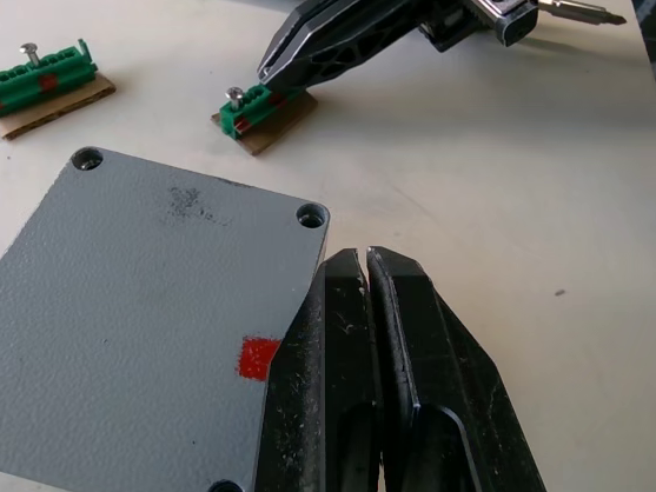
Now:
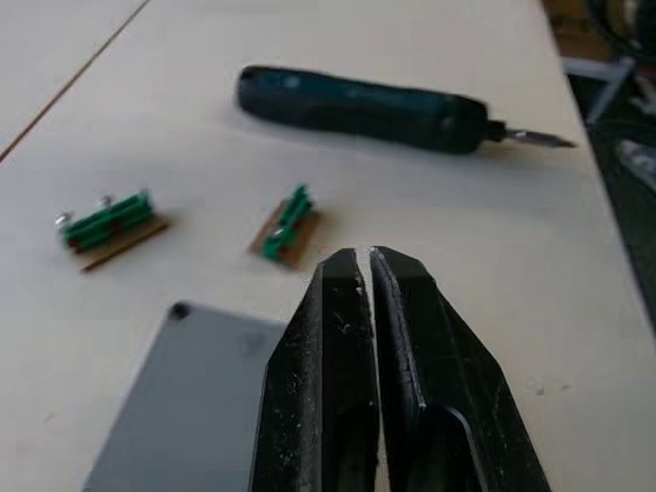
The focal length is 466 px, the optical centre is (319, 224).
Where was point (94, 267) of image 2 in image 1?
[19, 135]
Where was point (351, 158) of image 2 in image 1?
hidden
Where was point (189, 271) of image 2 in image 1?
[137, 142]
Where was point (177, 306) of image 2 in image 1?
[84, 153]
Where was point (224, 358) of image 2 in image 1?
[141, 219]
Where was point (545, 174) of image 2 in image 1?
[582, 50]
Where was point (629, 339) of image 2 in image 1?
out of view
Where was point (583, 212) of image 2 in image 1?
[625, 94]
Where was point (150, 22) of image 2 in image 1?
out of view
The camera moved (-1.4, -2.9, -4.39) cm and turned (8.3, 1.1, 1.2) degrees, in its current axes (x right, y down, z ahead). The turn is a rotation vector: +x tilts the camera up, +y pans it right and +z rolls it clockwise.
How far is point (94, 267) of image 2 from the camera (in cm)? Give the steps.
In image 1: (19, 135)
Lens distortion: small
Without the rotation = (19, 135) rotated by (-8.3, -1.1, -1.2) degrees = (10, 209)
Shift in x = 10 - 94 = -84 px
Pixels from centre = 10 - 319 = -309 px
Depth = (focal length × move right - pixels from centre × move ahead) / shift = (466 × (-1.4) - (-309) × (-4.39)) / (-84) = (-652.4 - 1356.51) / (-84) = -2008.91 / (-84) = 23.9 cm
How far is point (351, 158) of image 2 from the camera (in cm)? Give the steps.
In image 1: hidden, so can't triangulate
Depth ≈ 31.3 cm
